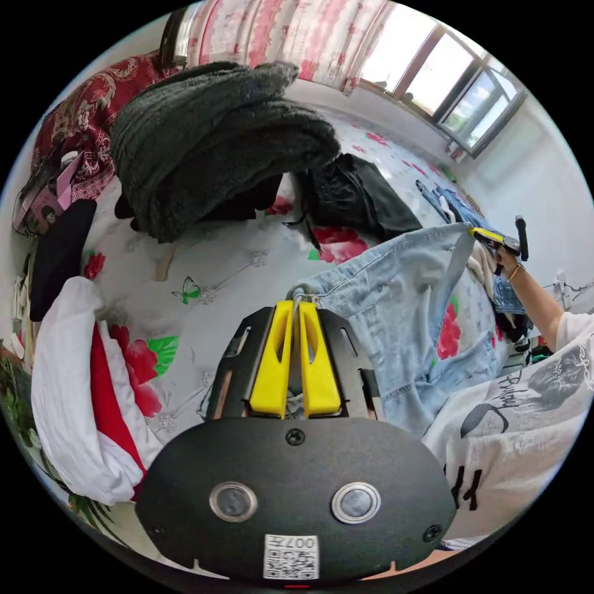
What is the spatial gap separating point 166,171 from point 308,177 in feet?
0.850

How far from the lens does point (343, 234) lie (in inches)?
13.64

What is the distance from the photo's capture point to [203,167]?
0.471 feet

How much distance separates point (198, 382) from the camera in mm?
202

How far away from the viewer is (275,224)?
315 millimetres

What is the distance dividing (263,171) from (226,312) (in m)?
0.202

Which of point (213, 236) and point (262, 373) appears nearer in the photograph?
point (262, 373)

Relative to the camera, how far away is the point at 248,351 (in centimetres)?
8.1

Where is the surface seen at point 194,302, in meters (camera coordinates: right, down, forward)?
(-0.156, 0.001, 0.235)

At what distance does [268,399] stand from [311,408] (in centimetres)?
1.7

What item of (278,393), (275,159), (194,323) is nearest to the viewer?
(278,393)

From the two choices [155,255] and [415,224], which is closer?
[155,255]

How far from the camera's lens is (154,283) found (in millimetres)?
226

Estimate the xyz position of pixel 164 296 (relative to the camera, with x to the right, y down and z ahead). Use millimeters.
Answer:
(-208, -8, 224)

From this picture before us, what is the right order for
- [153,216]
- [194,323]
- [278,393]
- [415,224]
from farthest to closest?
[415,224] > [194,323] > [153,216] > [278,393]

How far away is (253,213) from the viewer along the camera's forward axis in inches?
11.20

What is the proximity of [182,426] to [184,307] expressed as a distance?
0.577 feet

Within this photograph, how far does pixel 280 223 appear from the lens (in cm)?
31.9

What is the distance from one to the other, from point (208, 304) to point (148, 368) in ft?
0.448

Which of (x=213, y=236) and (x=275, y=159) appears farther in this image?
(x=213, y=236)

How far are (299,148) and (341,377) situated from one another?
262 millimetres

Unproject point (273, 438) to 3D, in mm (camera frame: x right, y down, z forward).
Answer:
(-8, 44, 45)

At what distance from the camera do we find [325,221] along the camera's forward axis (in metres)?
0.324
